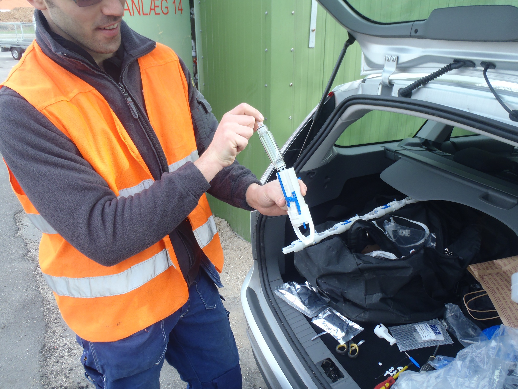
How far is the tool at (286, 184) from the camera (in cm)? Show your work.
Opposite edges: (265, 125), (310, 244)
Actual size parallel to the image plane ≈ 28.7 cm
Apparent size = √((310 - 265)² + (244 - 125)²) = 127 px
Focal length ≈ 420 px
Depth = focal length × actual size / apparent size = 420 × 28.7 / 127 = 94.9 cm
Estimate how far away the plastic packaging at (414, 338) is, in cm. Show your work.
Opposite edges: (388, 327), (453, 342)
Actual size parallel to the image plane ≈ 23.6 cm
Apparent size = √((453 - 388)² + (342 - 327)²) = 67 px
Depth = focal length × actual size / apparent size = 420 × 23.6 / 67 = 147.9 cm
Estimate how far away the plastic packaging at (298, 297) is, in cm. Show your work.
Opposite edges: (280, 284), (319, 313)
Actual size parallel to the image plane ≈ 19.1 cm
Apparent size = √((319 - 280)² + (313 - 284)²) = 49 px
Depth = focal length × actual size / apparent size = 420 × 19.1 / 49 = 163.7 cm
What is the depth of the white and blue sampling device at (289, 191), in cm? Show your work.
Opposite edges: (265, 125), (310, 244)
Actual size parallel to the image plane ≈ 28.7 cm
Apparent size = √((310 - 265)² + (244 - 125)²) = 127 px
Depth = focal length × actual size / apparent size = 420 × 28.7 / 127 = 94.9 cm
